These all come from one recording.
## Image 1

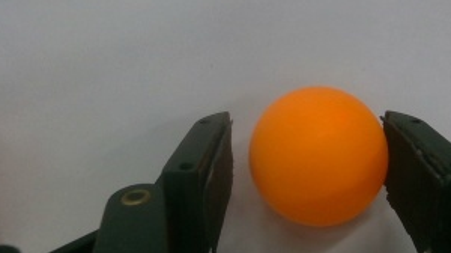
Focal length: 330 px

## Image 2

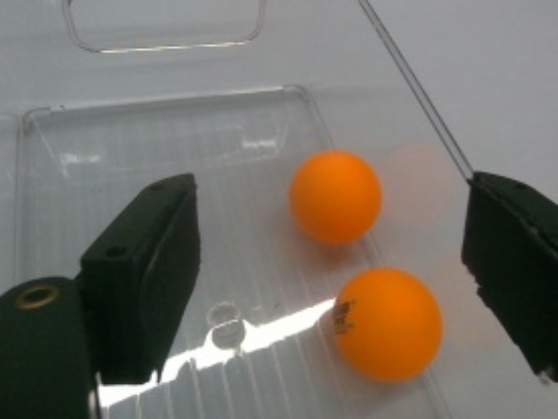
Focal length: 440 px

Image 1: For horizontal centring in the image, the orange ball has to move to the left.
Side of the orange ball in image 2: right.
